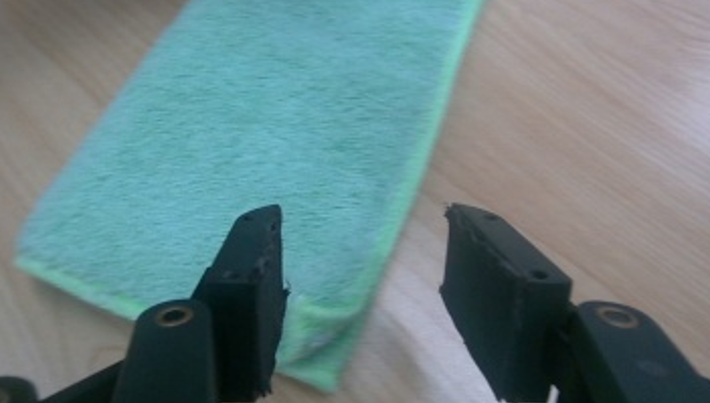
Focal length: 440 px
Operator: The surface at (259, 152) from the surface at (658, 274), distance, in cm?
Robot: About 15.1 centimeters apart.
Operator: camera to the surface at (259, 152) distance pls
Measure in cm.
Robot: 17.6 centimeters, roughly.
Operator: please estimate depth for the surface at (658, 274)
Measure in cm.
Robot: The depth is 15.6 centimeters.
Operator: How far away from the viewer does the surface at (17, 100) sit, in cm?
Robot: Looks like 19.2 centimeters.
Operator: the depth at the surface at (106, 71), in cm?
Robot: Looks like 20.0 centimeters.
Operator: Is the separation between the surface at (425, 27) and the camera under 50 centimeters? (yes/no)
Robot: yes
